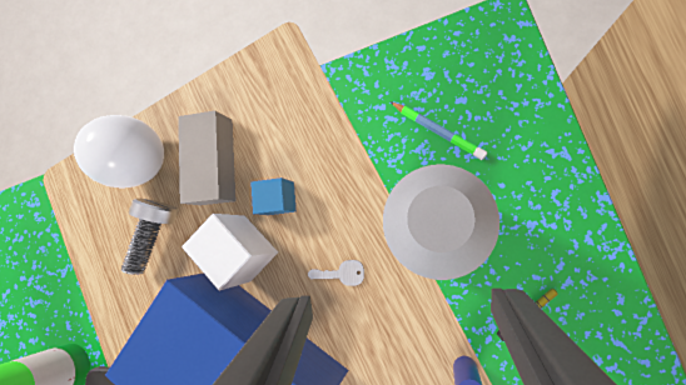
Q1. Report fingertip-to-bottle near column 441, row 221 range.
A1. 7.7 cm.

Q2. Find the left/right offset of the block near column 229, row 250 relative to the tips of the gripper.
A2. 12.8 cm to the left.

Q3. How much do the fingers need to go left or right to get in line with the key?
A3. 4.2 cm to the left.

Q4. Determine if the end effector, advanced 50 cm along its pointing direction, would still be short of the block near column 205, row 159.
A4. Nope.

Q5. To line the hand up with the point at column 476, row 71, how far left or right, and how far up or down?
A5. 7.4 cm to the right, 6.1 cm up.

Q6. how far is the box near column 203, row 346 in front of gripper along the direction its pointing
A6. 13.5 cm.

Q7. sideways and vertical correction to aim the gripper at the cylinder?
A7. 5.3 cm to the right, 14.7 cm down.

